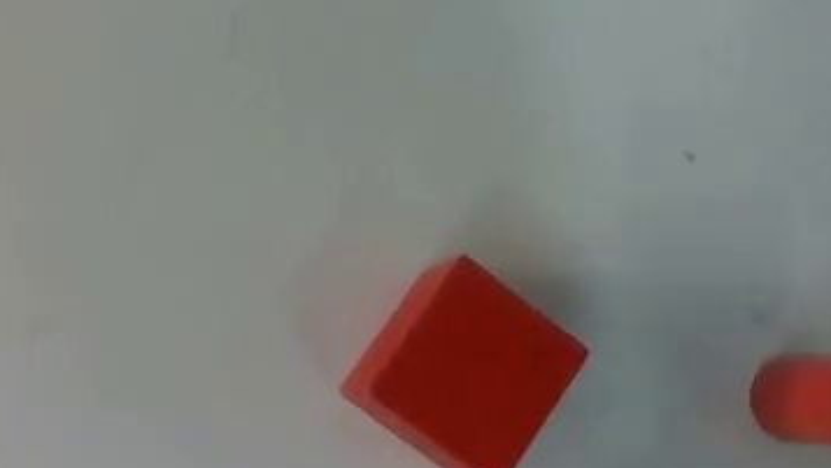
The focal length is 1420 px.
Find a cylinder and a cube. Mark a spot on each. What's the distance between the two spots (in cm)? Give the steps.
Cylinder: at (822, 399), depth ≈ 43.2 cm
Cube: at (466, 369), depth ≈ 39.8 cm
Difference in the image plane ≈ 10.8 cm
Depth difference = 43.2 - 39.8 = 3.4 cm
Straight-line distance = √(difference in the image plane² + depth difference²) = √(10.8² + 3.4²) = 11.3 cm
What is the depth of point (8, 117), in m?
0.422
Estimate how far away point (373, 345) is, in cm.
43.1
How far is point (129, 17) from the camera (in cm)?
43.5
